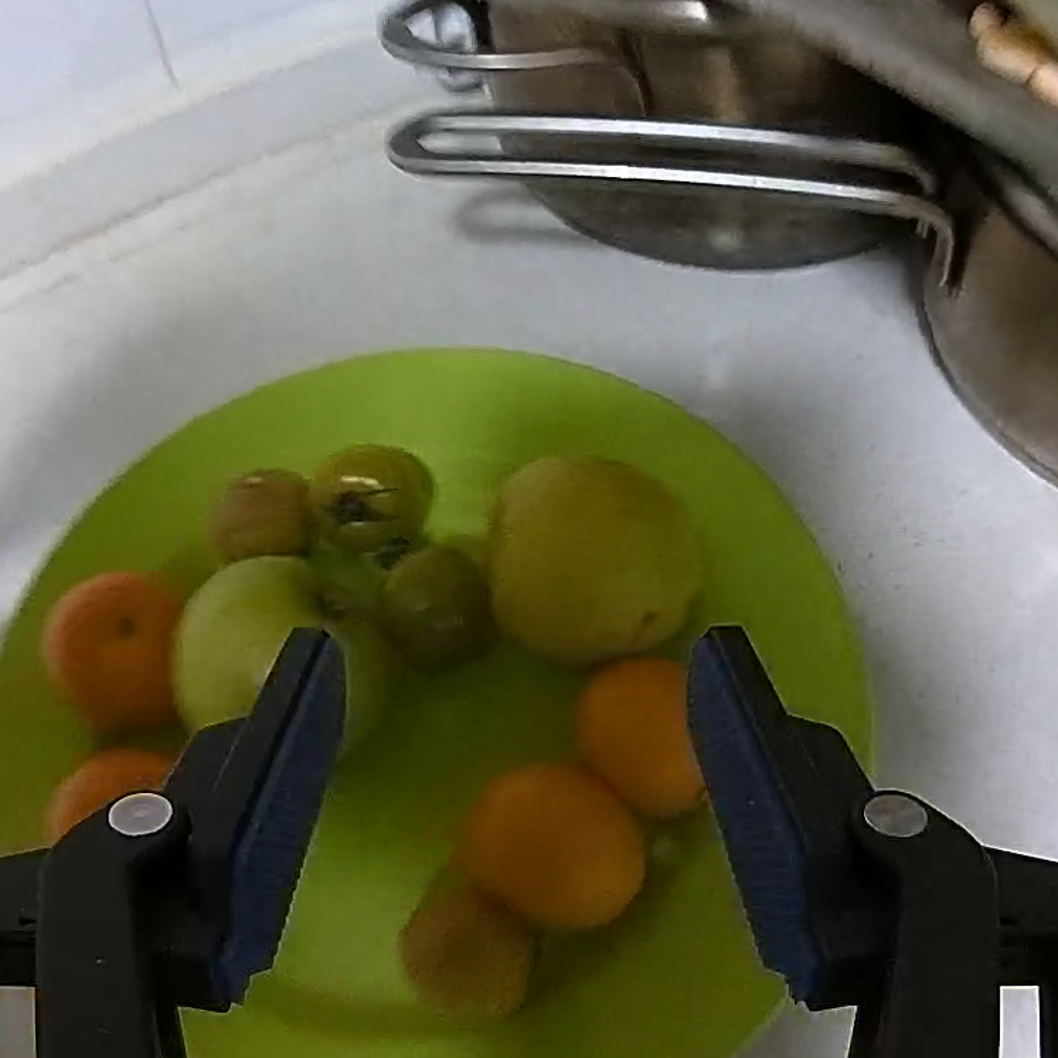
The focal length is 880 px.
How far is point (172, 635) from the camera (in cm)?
18.7
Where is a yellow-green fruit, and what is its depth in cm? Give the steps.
Position in the image: (592, 553)
Edges: (487, 560), (701, 560)
Size in the image = 701 - 487 = 214 px
Actual size ≈ 4.6 cm
Depth = focal length × actual size / size in the image = 880 × 4.6 / 214 = 18.9 cm
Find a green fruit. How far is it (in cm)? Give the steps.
Position in the image: (373, 496)
Edges: (312, 499), (431, 499)
Size in the image = 431 - 312 = 119 px
Actual size ≈ 3.1 cm
Depth = focal length × actual size / size in the image = 880 × 3.1 / 119 = 22.9 cm
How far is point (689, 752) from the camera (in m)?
0.162
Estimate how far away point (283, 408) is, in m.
0.254
